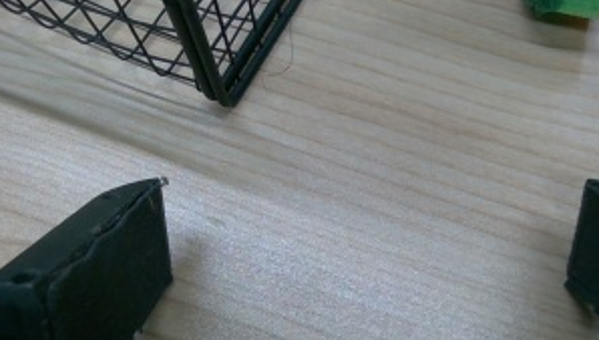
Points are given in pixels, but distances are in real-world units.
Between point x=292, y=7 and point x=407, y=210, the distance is 72 millimeters.
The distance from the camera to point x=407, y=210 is 104 millimeters.
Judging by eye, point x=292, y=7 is 133 millimeters from the camera.
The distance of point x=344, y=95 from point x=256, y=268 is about 52 millimeters.
